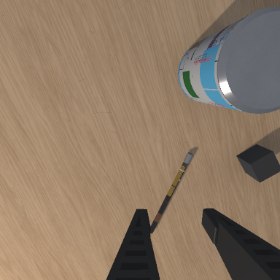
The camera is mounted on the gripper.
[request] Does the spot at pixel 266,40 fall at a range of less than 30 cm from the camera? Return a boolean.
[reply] true
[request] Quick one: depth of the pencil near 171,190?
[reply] 28.9 cm
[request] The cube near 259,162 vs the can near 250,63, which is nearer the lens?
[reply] the can
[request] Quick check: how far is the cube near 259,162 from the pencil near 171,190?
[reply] 11.5 cm
